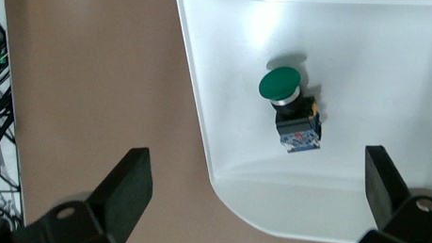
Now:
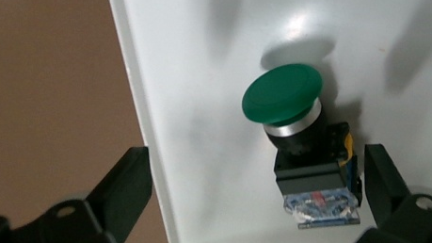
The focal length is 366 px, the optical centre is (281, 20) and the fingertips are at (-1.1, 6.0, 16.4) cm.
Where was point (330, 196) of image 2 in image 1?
[304, 134]
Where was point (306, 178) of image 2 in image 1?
[291, 125]
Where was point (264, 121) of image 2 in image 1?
[270, 98]
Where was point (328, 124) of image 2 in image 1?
[303, 97]
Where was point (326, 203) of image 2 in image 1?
[302, 138]
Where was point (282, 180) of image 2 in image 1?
[279, 127]
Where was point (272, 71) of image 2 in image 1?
[273, 71]
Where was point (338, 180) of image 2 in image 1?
[308, 126]
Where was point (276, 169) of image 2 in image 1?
[276, 121]
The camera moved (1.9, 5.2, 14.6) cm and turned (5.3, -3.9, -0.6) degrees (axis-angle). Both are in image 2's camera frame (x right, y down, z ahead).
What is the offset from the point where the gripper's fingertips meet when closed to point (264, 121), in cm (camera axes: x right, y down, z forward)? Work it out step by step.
In image 1: (270, 98)
Lens distortion: small
Corrected for the turn = (270, 98) rotated by (-5.3, 3.9, 0.6) degrees = (294, 134)
Shift in x = 294 - 264 = 30 px
Pixels from centre = 294 - 281 = 13 px
Depth = (focal length * move right - pixels from centre * move ahead) / shift = (366 * 1.9 - 13 * 14.6) / 30 = (695.4 - 189.8) / 30 = 505.6 / 30 = 16.9 cm
Right of the camera = (x - centre x) * depth / focal length = (264 - 281) * 16.9 / 366 = -0.8 cm
Down from the camera = (y - centre y) * depth / focal length = (121 - 20) * 16.9 / 366 = 4.7 cm
Offset = (right, down, depth) - fingertips = (-0.8, 4.7, 16.9) - (-1.1, 6.0, 16.4) = (0.3, -1.3, 0.5) cm
Is that point where the fingertips would close? maybe
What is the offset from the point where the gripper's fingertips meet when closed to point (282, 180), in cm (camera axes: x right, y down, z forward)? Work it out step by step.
In image 1: (279, 127)
Lens distortion: small
Corrected for the turn = (279, 127) rotated by (-5.3, 3.9, 0.6) degrees = (303, 165)
Shift in x = 303 - 282 = 21 px
Pixels from centre = 303 - 281 = 22 px
Depth = (focal length * move right - pixels from centre * move ahead) / shift = (366 * 1.9 - 22 * 14.6) / 21 = (695.4 - 321.2) / 21 = 374.2 / 21 = 17.8 cm
Right of the camera = (x - centre x) * depth / focal length = (282 - 281) * 17.8 / 366 = 0.0 cm
Down from the camera = (y - centre y) * depth / focal length = (180 - 20) * 17.8 / 366 = 7.8 cm
Offset = (right, down, depth) - fingertips = (0.0, 7.8, 17.8) - (-1.1, 6.0, 16.4) = (1.1, 1.8, 1.4) cm
Is that point where the fingertips would close? no
